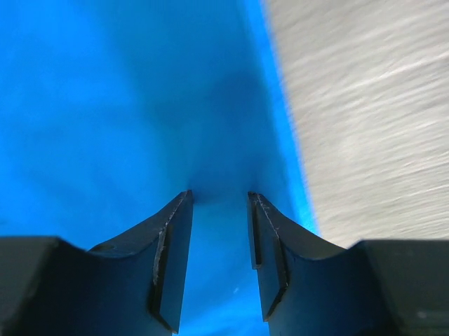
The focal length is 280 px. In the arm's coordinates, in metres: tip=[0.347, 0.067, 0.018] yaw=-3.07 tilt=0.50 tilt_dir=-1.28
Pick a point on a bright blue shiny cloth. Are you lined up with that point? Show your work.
Bright blue shiny cloth: at (137, 101)
Going straight down, the gripper lands at: (221, 196)
Gap right in the picture ≈ -0.041 m
Gap up in the picture ≈ 0.052 m
Picture right, in the arm's axes = (cos(yaw), sin(yaw)) = (cos(-3.07), sin(-3.07)) = (-0.997, -0.072)
Picture up, in the arm's axes = (-sin(yaw), cos(yaw)) = (0.072, -0.997)
Move = gap right × picture right + gap up × picture up = -0.041 × (-0.997, -0.072) + 0.052 × (0.072, -0.997) = (0.045, -0.049) m
Goal = tip + move = (0.347, 0.067) + (0.045, -0.049) = (0.392, 0.018) m
Distance to move = √(0.045² + (-0.049)²) = 0.067 m
Lined up (within 0.02 m)? 0.067 ≥ 0.02, so no
